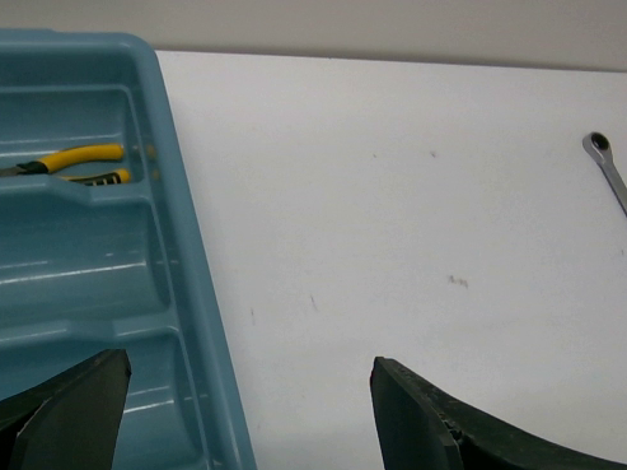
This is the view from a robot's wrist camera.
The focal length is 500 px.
Sorting the image centre and the yellow-handled pliers located at (50, 164) by x ascending, which comes first, the object or the centre? the object
Which half of the photo should I crop off to keep the yellow-handled pliers located at (50, 164), right or left? right
